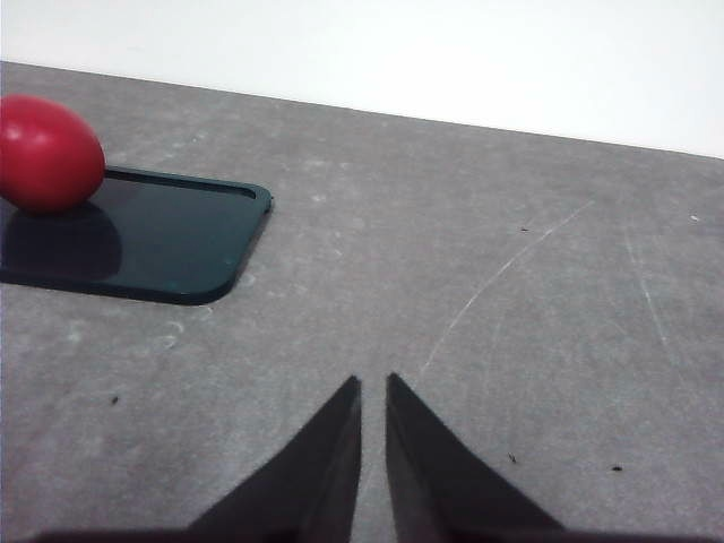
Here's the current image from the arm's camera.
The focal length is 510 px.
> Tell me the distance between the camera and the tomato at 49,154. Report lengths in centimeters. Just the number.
33.8
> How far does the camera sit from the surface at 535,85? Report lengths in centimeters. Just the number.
65.9
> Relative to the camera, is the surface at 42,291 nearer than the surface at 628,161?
Yes.
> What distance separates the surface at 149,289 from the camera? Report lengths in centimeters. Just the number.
31.2
